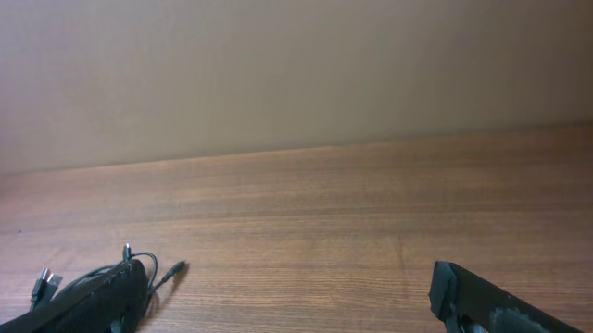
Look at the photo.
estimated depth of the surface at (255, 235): 16 in
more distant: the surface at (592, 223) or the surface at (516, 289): The surface at (592, 223)
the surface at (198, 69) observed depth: 23 in
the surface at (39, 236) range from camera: 19 in
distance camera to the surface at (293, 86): 23 in
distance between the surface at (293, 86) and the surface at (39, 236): 20 in
